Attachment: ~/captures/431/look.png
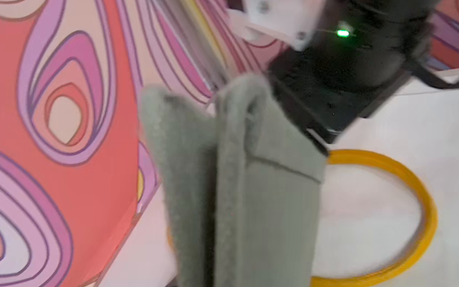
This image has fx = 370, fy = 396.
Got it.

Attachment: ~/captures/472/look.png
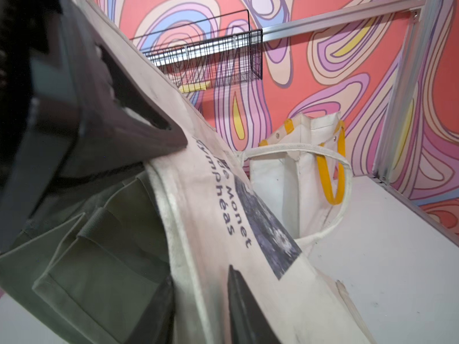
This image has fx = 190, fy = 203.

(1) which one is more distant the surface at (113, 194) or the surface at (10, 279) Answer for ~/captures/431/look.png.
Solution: the surface at (113, 194)
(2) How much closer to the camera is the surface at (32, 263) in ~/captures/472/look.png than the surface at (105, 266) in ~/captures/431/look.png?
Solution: 0.394 m
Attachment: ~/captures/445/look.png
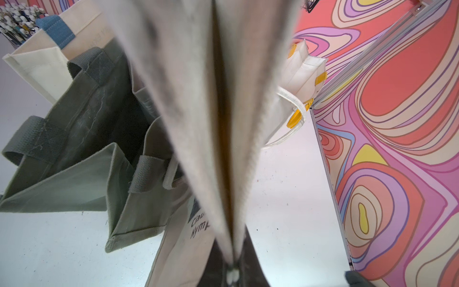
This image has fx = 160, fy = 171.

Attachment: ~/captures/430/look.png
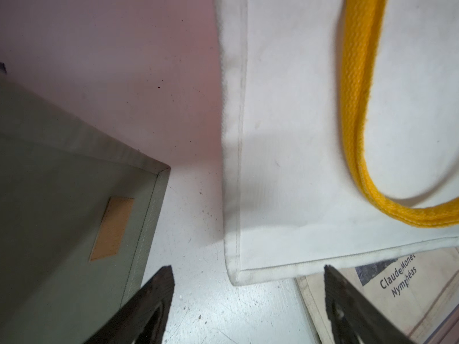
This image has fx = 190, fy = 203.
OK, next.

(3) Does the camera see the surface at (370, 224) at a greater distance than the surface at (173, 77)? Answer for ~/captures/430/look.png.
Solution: nope
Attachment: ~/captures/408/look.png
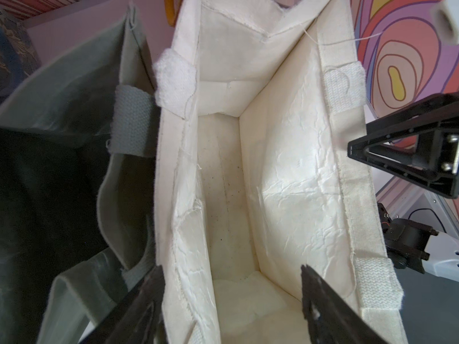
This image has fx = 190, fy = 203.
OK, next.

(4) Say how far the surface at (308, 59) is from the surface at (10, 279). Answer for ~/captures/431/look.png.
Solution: 0.498 m
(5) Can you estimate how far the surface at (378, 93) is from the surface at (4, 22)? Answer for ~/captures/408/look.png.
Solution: 0.873 m
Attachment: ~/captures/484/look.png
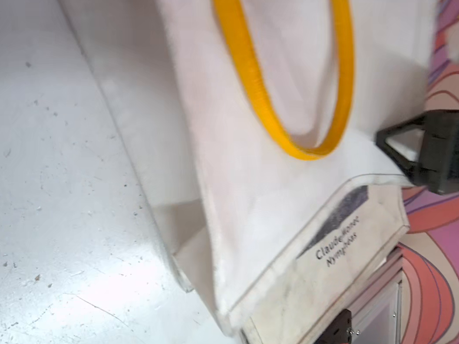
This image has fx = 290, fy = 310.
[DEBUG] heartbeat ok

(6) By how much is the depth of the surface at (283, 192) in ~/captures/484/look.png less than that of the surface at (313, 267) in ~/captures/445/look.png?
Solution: 0.252 m
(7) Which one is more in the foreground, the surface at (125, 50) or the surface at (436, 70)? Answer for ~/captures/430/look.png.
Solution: the surface at (436, 70)
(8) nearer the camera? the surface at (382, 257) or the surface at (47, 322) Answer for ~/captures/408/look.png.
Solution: the surface at (47, 322)
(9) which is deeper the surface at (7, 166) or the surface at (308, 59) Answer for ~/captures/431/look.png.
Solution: the surface at (7, 166)
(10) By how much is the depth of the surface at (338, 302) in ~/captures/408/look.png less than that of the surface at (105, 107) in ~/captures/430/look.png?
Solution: 0.156 m
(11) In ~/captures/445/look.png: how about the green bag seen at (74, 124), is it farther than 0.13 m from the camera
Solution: yep
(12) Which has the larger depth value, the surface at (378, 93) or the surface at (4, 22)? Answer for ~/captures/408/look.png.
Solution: the surface at (378, 93)
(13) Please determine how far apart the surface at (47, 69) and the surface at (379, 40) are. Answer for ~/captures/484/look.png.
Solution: 0.270 m
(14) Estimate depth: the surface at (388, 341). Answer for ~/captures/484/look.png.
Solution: 0.579 m
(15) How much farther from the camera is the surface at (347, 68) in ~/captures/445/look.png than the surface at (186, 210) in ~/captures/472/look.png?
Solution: 0.587 m
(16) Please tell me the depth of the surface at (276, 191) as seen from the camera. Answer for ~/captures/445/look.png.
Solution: 0.553 m
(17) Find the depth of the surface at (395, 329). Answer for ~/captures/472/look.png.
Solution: 0.359 m
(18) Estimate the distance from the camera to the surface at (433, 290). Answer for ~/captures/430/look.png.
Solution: 0.337 m
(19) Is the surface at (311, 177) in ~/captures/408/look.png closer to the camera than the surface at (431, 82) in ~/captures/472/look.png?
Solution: yep
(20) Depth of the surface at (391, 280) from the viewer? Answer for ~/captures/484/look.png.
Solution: 0.560 m
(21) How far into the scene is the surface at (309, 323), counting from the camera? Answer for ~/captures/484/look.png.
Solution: 0.350 m
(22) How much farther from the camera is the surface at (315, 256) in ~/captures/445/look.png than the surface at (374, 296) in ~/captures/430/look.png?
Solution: 0.219 m
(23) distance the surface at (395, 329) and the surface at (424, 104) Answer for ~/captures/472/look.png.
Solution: 0.529 m
